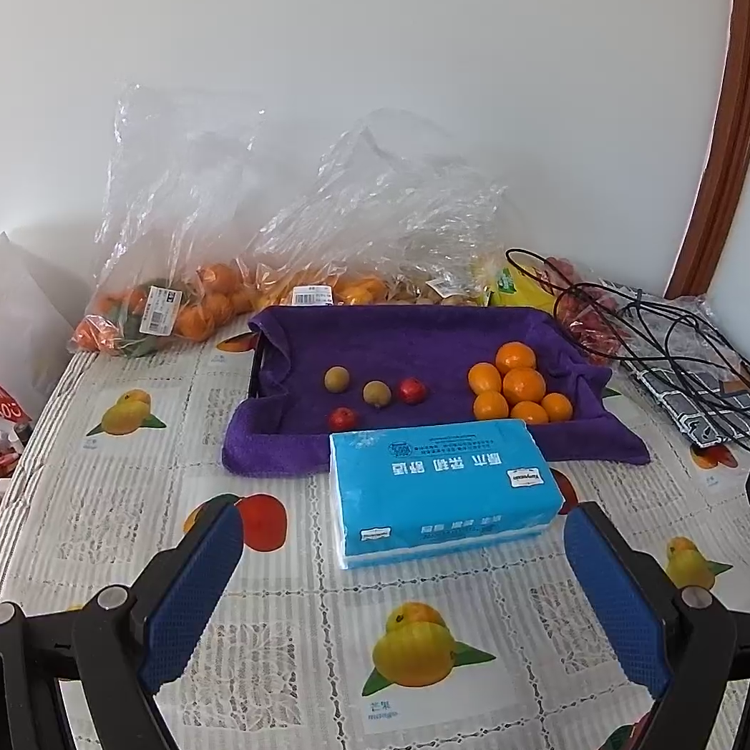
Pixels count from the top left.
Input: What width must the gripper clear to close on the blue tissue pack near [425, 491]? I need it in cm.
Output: 9.1 centimeters.
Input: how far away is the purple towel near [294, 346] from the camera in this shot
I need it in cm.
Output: 47.6 centimeters.
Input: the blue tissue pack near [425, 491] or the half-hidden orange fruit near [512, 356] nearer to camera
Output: The blue tissue pack.
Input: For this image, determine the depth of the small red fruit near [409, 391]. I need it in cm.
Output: 41.5 centimeters.
